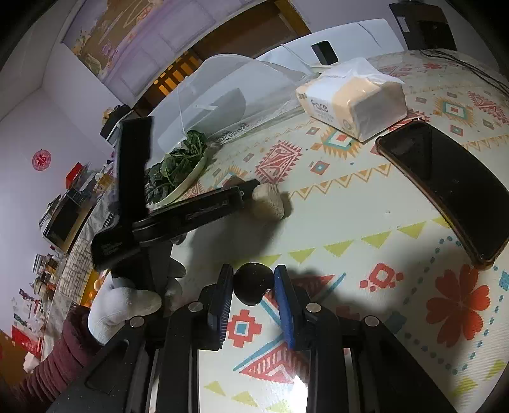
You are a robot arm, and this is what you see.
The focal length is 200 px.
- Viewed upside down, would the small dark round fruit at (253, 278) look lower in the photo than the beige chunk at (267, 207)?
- no
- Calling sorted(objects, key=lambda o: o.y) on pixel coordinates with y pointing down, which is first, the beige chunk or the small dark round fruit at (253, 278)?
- the beige chunk
